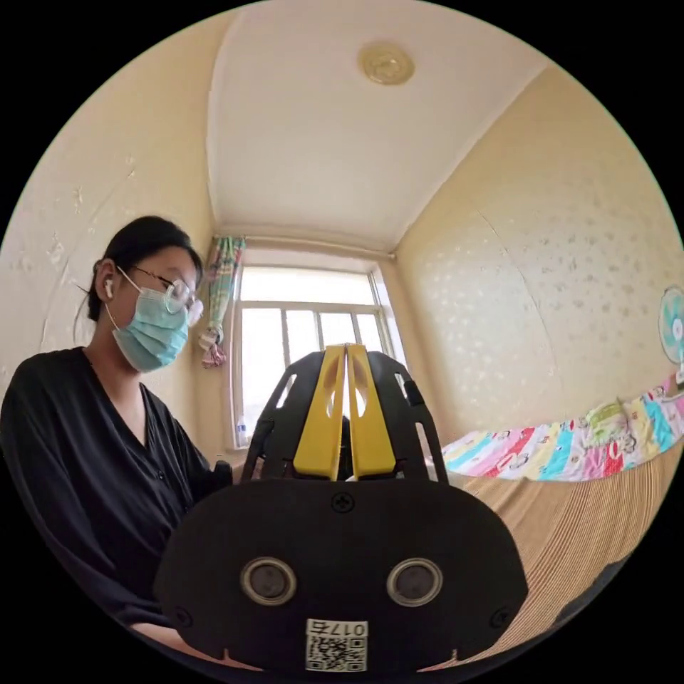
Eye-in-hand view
How far away from the viewer does the spot at pixel column 284, row 308 sit?
[a] 7.0 ft
[b] 3.1 ft
[c] 4.6 ft
[d] 2.0 ft
=> a
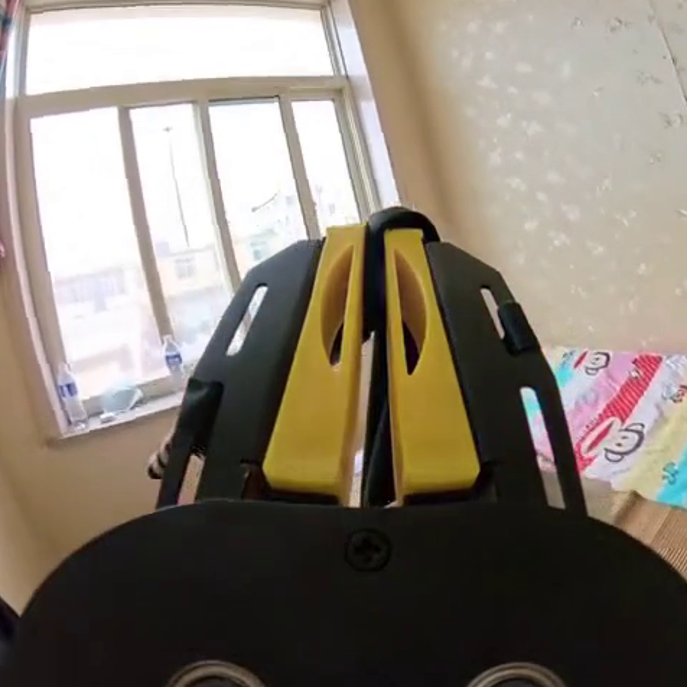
How far away from the viewer does the spot at pixel column 25, row 270 sit?
[a] 9.6 ft
[b] 4.4 ft
=> b
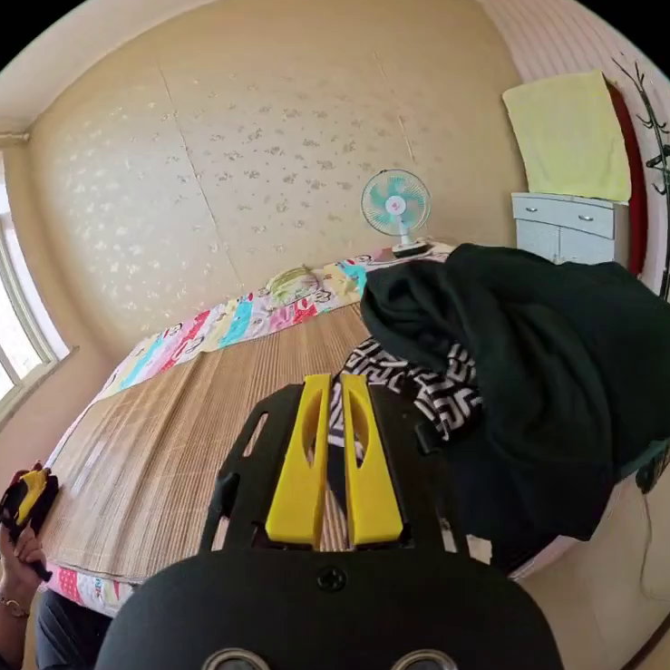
How far away from the viewer does the spot at pixel column 124, row 385 sit?
[a] 3.2 ft
[b] 0.3 ft
[c] 1.5 ft
[d] 0.7 ft
=> a
